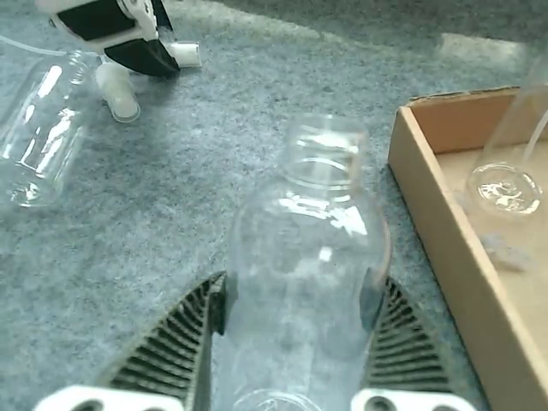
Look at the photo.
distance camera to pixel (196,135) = 25 centimeters.
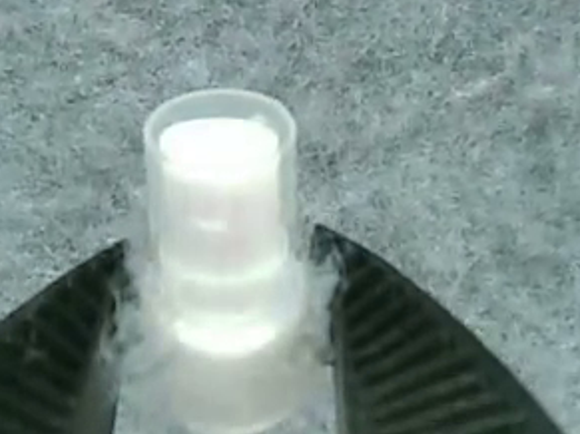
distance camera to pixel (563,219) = 19 centimeters.
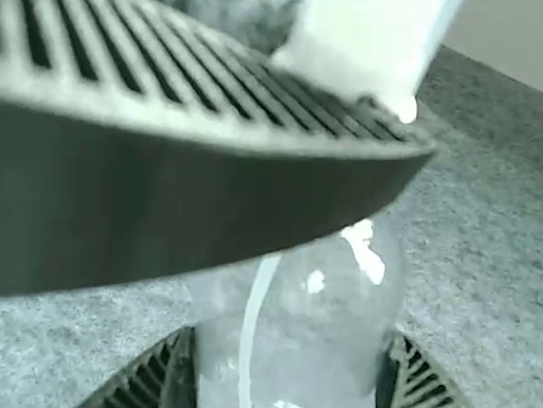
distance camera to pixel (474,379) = 23 centimeters.
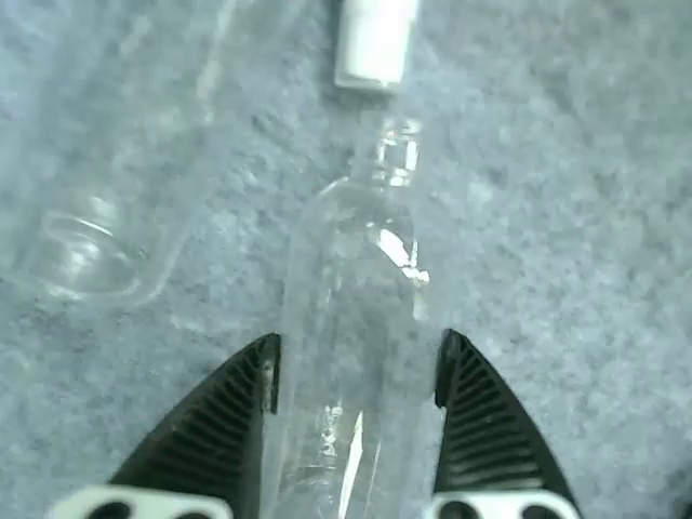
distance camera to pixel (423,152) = 13 centimeters.
